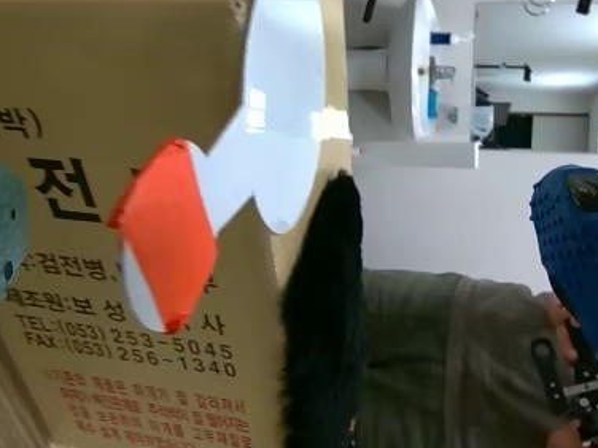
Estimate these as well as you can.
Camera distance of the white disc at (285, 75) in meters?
0.15 m.

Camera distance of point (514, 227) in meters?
2.33 m.

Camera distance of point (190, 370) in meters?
0.20 m.

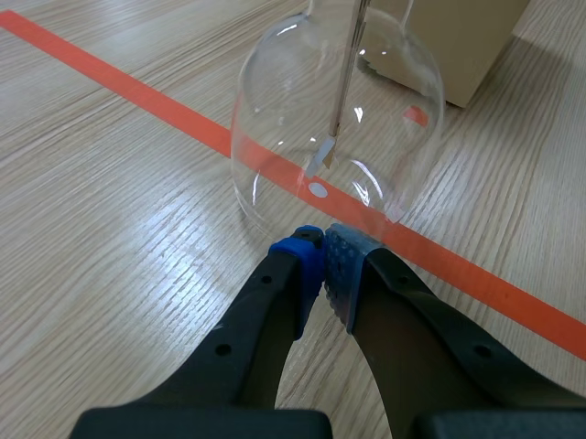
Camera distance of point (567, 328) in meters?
0.17 m.

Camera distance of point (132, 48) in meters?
0.28 m.

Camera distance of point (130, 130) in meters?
0.22 m.

